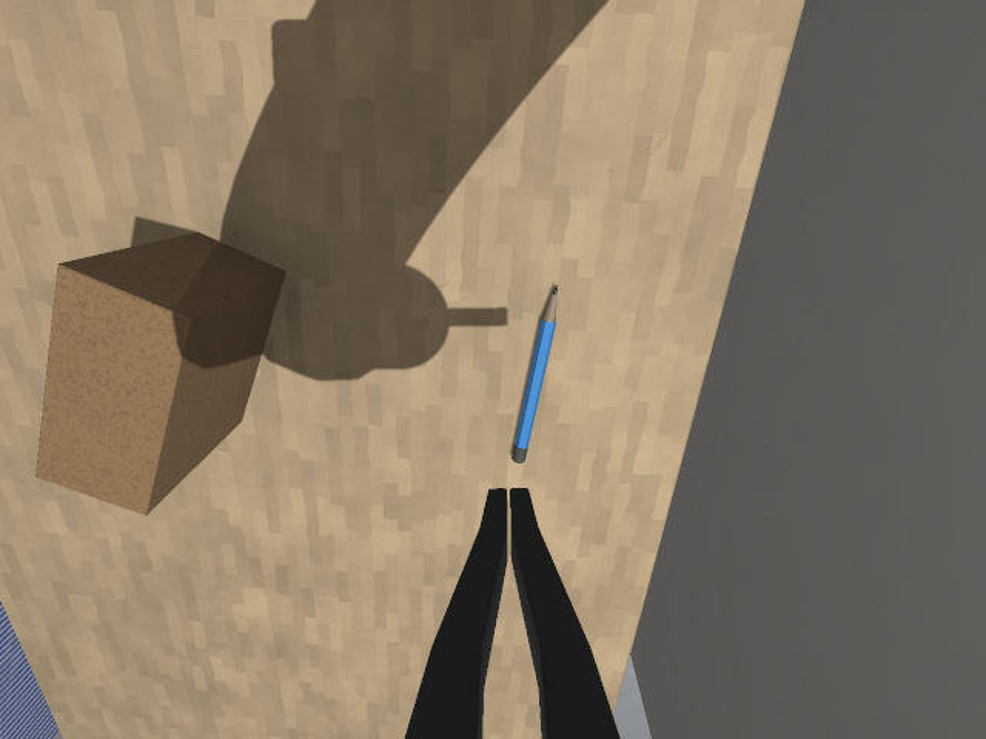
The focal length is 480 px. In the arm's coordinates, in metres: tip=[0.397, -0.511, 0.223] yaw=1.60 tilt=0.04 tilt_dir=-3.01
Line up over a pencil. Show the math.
Pencil: pixel (535, 381)
Where the gripper would land: (507, 336)
Offset right in the image ≈ 0.017 m
Offset up in the image ≈ -0.028 m
Image right, in the arm's axes = (cos(yaw), sin(yaw)) = (cos(1.60), sin(1.60)) = (-0.029, 1.000)
Image up, in the arm's axes = (-sin(yaw), cos(yaw)) = (-1.000, -0.029)
Move = offset right · image right + offset up · image up = 0.017 · (-0.029, 1.000) + (-0.028) · (-1.000, -0.029) = (0.028, 0.018) m
Target = tip + move = (0.397, -0.511) + (0.028, 0.018) = (0.425, -0.493) m
Distance to move = √(0.028² + 0.018²) = 0.033 m
Lined up already (within 0.02 m)? 0.033 ≥ 0.02, so no
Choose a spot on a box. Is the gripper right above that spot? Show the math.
Box: pixel (150, 364)
Where the gripper would land: (507, 336)
Offset right in the image ≈ -0.154 m
Offset up in the image ≈ 0.024 m (measured parallel to the ground, though from here the point appears below the landing spot)
Image right, in the arm's axes = (cos(yaw), sin(yaw)) = (cos(1.60), sin(1.60)) = (-0.029, 1.000)
Image up, in the arm's axes = (-sin(yaw), cos(yaw)) = (-1.000, -0.029)
Move = offset right · image right + offset up · image up = -0.154 · (-0.029, 1.000) + 0.024 · (-1.000, -0.029) = (-0.020, -0.155) m
Target = tip + move = (0.397, -0.511) + (-0.020, -0.155) = (0.377, -0.666) m
Distance to move = √((-0.020)² + (-0.155)²) = 0.156 m
Lined up (within 0.02 m)? 0.156 ≥ 0.02, so no
